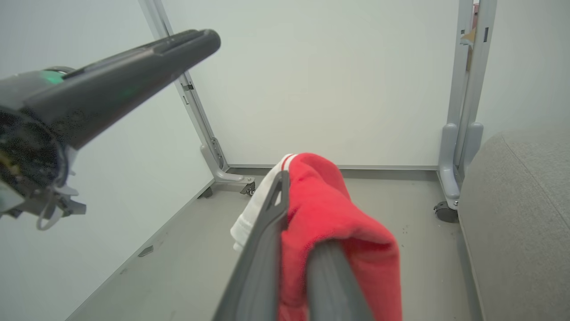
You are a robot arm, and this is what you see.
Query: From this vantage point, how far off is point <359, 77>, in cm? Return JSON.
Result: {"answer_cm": 71.3}
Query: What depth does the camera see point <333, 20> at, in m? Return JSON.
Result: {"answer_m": 0.651}
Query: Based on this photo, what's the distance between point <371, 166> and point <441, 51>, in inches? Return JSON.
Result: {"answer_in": 16.9}
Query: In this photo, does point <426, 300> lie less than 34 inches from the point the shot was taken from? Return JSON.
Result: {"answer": true}
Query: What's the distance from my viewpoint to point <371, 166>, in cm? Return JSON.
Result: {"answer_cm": 87.6}
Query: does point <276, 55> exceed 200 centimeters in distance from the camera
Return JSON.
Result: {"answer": false}
